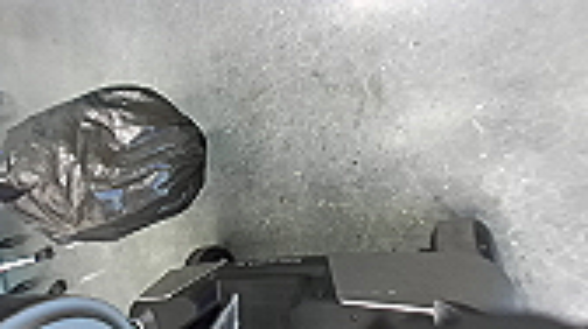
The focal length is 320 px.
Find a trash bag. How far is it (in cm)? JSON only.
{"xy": [113, 166], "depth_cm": 48.8}
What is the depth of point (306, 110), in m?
0.656
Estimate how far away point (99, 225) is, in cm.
50.8
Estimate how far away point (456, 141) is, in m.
0.521
